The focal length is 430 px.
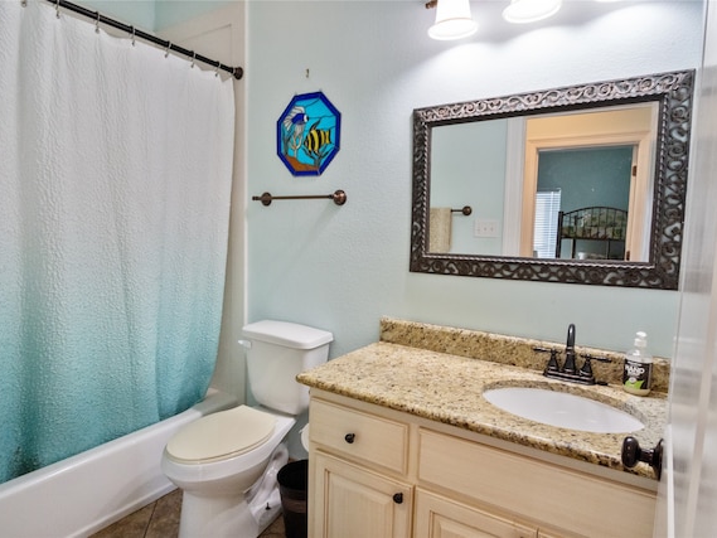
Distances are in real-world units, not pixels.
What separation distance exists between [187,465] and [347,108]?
152 cm

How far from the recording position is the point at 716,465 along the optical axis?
1.02 feet

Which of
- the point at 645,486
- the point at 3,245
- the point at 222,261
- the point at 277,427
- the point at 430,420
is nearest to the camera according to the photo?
the point at 645,486

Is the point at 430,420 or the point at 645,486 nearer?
the point at 645,486

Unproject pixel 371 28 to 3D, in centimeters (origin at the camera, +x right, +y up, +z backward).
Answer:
(5, 99, -177)

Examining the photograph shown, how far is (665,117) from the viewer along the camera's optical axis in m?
1.26

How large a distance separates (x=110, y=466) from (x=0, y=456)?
375 millimetres

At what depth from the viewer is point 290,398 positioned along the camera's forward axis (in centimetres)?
189

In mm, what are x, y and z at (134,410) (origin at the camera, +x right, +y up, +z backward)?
(-991, -623, -1865)

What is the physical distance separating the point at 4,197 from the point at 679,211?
2.13 m

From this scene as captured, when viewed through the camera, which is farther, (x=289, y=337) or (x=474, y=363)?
(x=289, y=337)

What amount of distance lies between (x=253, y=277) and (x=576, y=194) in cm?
153

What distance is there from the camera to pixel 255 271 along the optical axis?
222 cm

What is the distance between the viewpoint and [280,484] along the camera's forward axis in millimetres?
1721

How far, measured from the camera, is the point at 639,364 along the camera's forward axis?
125 centimetres

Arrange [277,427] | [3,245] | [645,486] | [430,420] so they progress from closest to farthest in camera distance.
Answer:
[645,486] → [430,420] → [3,245] → [277,427]

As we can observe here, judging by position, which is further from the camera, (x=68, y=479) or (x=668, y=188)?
(x=68, y=479)

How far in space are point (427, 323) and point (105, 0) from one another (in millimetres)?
2415

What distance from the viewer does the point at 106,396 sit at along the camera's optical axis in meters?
1.76

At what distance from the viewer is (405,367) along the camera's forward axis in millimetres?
1464

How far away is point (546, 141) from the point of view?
1.44m

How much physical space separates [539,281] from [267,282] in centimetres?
129

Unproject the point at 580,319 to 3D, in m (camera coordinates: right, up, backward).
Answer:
(0.73, -0.17, -1.43)
